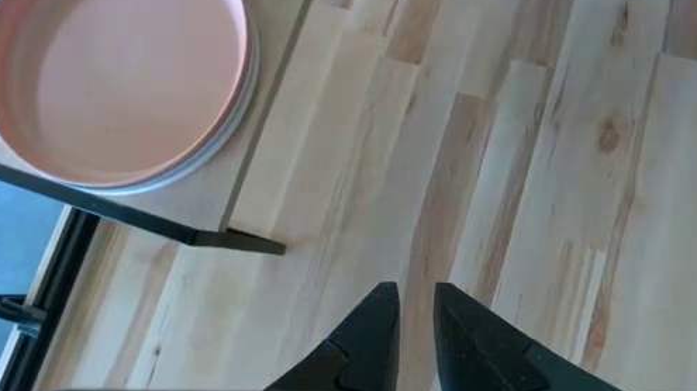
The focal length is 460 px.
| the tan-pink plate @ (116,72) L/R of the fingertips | left |
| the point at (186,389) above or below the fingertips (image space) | below |
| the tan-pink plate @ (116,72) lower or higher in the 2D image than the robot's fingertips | higher |
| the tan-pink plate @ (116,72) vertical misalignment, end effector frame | 5 centimeters up |
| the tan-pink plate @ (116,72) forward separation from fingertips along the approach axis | 25 centimeters |
